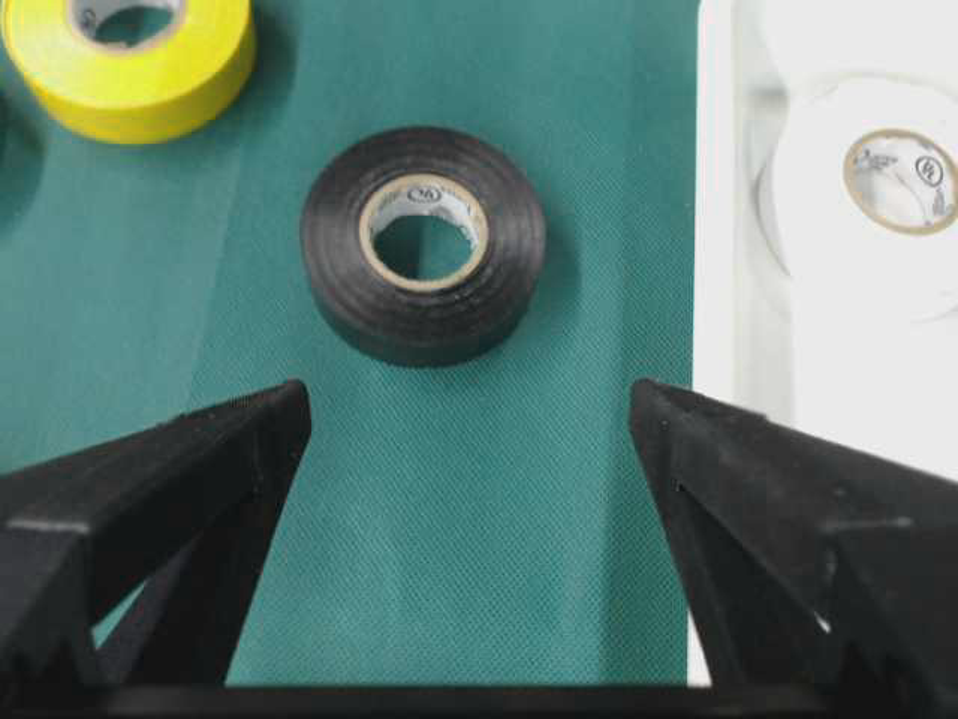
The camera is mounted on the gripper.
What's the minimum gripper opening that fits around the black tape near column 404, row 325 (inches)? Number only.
2.7
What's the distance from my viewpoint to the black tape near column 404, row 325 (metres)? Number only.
0.267
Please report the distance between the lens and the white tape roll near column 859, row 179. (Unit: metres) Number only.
0.307
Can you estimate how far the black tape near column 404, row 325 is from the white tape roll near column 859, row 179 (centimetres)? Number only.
15.4
